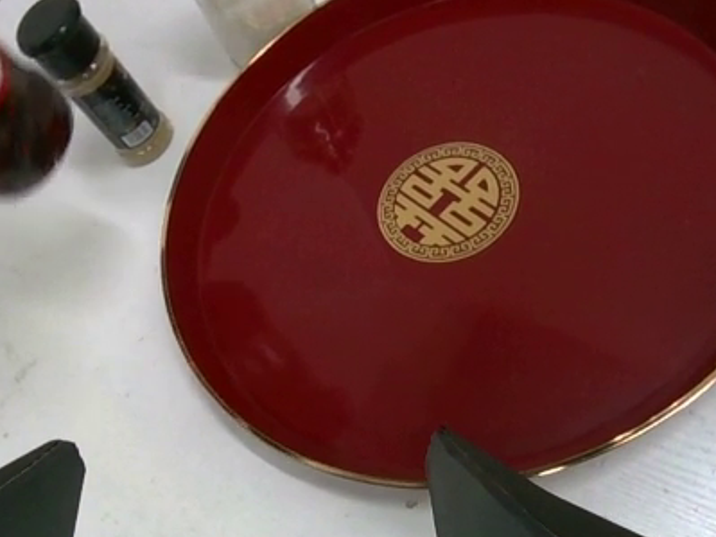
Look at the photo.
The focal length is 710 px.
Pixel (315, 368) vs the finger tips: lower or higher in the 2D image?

Higher.

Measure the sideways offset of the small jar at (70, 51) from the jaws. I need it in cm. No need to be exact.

Left by 10cm.

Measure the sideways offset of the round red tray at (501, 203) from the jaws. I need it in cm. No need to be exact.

Right by 12cm.

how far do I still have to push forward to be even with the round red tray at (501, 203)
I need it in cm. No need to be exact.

20cm.

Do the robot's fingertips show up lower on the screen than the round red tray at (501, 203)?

Yes.

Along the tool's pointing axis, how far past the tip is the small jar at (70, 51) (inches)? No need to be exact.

11in.

